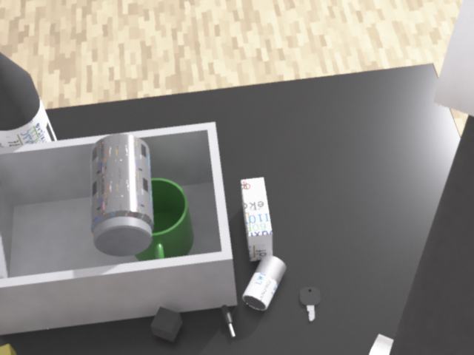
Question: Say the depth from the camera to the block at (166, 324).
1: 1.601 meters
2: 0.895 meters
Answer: 2

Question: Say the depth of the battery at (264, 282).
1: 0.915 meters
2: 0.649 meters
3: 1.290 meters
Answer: 1

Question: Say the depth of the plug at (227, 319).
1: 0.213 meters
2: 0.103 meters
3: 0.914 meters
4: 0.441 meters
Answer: 3

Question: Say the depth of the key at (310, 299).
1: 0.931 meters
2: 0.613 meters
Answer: 1

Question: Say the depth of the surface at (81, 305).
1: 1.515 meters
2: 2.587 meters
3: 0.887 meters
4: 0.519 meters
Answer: 3

